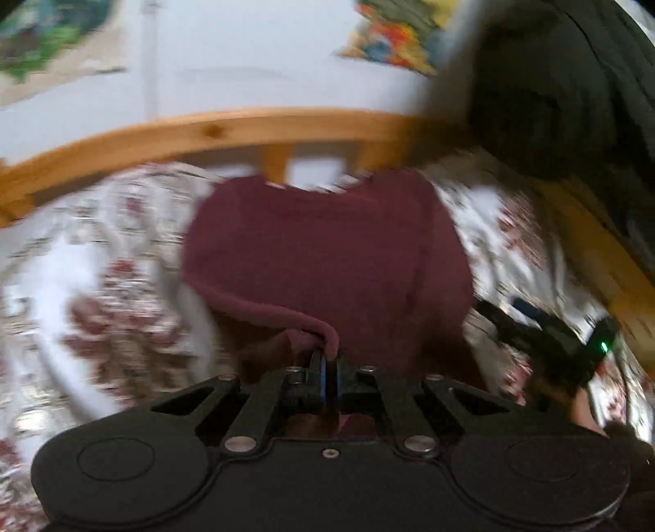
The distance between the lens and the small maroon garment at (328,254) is 0.439 meters.
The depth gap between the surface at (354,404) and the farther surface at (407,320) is 0.318 meters.
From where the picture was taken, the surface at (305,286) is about 0.407 meters away.
